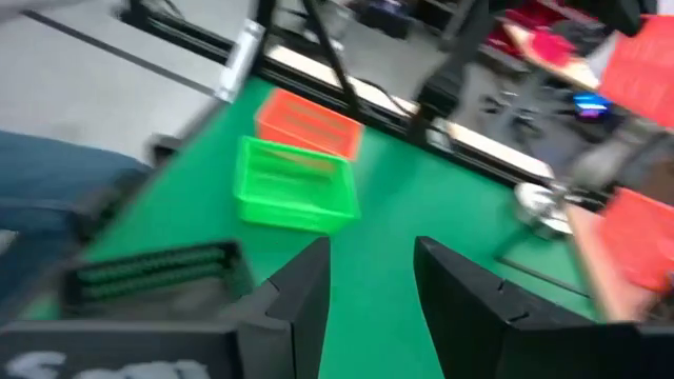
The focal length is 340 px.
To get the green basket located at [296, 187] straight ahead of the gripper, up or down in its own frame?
Down
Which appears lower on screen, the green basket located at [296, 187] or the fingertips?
The fingertips
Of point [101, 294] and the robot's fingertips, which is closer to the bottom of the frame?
Point [101, 294]
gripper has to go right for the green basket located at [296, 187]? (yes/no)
No
